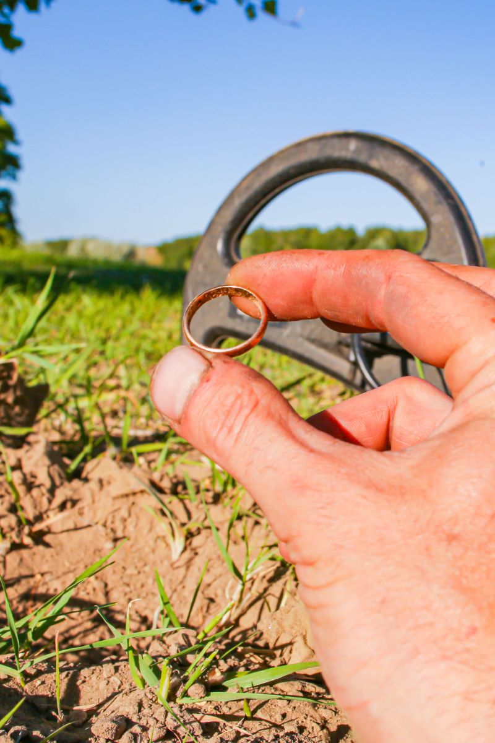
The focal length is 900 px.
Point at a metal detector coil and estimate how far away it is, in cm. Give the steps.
Pixel: (313, 334)
Edges: (200, 341), (442, 176)
Apparent span = √((442 − 200)² + (341 − 176)²) = 293 px
Actual span ≈ 24.0 cm
Distance = focal length × actual span ÷ apparent span = 900 × 24.0 ÷ 293 = 73.7 cm
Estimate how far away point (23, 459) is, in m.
0.60
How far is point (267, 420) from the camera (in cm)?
38.5
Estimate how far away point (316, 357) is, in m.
0.75
